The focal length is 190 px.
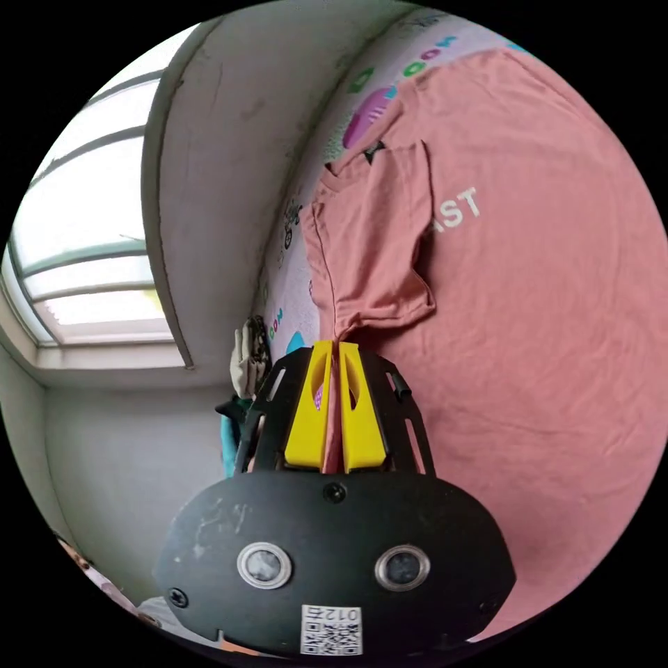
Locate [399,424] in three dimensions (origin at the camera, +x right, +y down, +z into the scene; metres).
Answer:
(0.025, 0.033, 0.069)

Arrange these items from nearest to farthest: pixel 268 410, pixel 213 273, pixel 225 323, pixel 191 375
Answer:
pixel 268 410
pixel 213 273
pixel 225 323
pixel 191 375

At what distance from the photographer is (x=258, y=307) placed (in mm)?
855

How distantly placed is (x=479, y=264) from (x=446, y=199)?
7.0 centimetres

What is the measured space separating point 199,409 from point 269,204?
1957 mm

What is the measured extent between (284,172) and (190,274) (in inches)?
21.89

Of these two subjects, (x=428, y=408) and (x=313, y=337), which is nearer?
(x=428, y=408)

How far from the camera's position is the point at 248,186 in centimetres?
47.1

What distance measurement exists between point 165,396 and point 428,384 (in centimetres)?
234.8

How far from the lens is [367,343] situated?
221 mm

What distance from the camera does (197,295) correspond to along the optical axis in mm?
779

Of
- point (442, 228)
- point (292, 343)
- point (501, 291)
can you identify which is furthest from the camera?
point (292, 343)

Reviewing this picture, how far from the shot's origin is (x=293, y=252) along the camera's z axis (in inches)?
17.81

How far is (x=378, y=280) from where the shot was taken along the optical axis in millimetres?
193

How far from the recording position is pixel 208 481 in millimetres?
1308

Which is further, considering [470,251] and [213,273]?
[213,273]

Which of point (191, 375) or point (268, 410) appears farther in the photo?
point (191, 375)

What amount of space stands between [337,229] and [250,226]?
52.7 cm

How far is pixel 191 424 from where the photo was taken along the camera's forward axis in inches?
60.24

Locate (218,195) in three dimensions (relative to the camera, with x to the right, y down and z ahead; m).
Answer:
(-0.372, -0.465, 0.457)

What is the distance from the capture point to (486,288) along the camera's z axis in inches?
4.60

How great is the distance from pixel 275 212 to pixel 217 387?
184.7 cm

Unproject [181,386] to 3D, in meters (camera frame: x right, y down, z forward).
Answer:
(-1.542, 0.468, 1.571)
